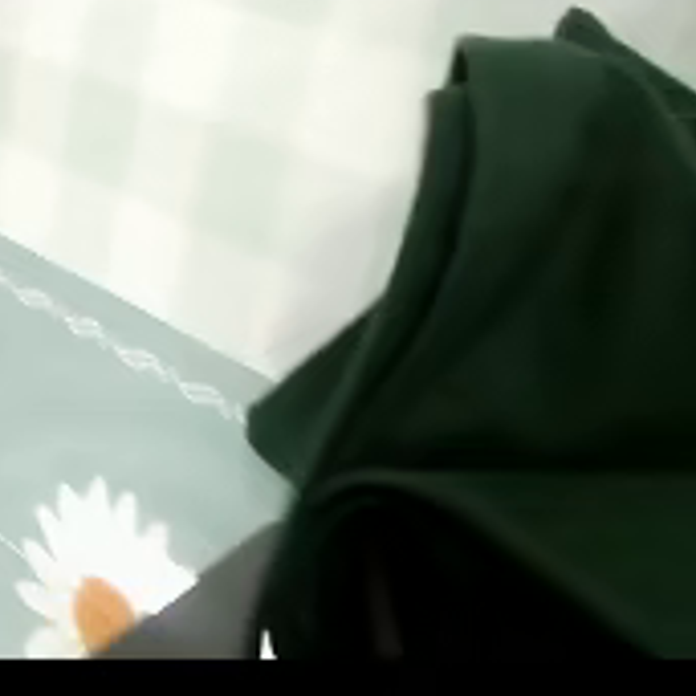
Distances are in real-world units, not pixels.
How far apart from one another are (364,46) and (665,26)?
9.9 cm

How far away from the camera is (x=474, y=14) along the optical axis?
0.292m

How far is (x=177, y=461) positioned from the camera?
369mm

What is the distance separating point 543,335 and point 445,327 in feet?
0.094

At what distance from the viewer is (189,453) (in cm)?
36.5

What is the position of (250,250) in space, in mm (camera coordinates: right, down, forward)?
(-37, -37, 349)

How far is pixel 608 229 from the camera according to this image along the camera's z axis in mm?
275

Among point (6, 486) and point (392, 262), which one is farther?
point (6, 486)

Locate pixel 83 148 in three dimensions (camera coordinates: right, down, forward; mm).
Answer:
(-113, -86, 398)

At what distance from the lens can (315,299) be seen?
332mm

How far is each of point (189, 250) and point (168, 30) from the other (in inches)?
3.40

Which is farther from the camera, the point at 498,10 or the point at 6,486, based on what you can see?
the point at 6,486

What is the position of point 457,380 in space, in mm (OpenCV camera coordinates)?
(32, 9, 272)

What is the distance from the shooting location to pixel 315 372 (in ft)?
1.074

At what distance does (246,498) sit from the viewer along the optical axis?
1.158ft

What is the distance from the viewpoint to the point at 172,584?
372 mm

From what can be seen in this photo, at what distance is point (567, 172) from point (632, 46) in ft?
0.126

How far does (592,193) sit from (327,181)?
0.095 m

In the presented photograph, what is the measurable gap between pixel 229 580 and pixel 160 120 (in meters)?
0.257

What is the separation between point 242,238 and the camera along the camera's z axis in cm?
35.1
